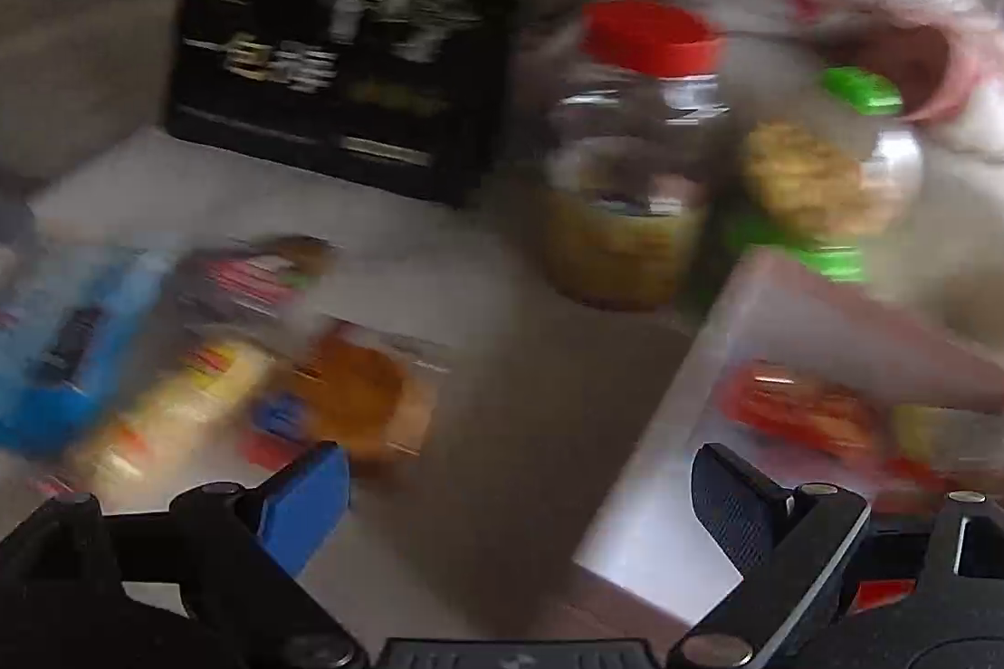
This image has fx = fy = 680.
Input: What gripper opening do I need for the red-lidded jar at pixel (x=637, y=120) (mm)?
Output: 83mm.
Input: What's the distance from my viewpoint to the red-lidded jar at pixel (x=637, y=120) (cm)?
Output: 31.1cm.
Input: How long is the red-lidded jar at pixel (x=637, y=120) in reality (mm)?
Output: 157mm.
